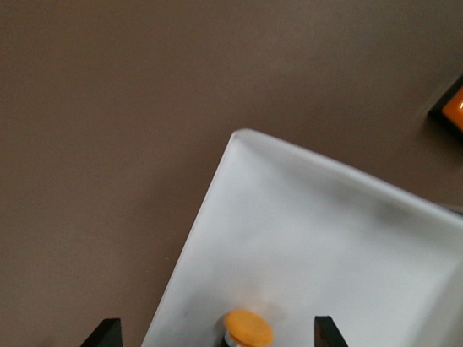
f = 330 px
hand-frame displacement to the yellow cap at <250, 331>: 2.0 centimeters right, 5.8 centimeters down, 9.9 centimeters forward
